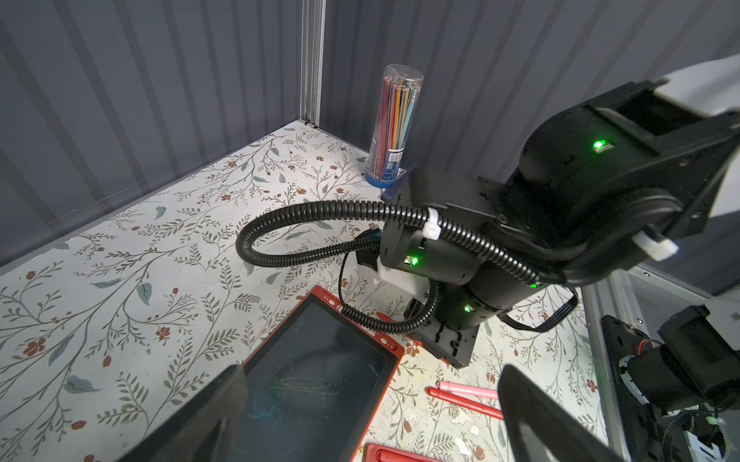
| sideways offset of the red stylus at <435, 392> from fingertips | Right by 7.7 cm. |
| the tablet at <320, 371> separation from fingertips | 22.7 cm. |
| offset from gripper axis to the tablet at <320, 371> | Left by 5.6 cm, down by 17.6 cm. |
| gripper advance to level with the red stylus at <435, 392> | 12.8 cm. |
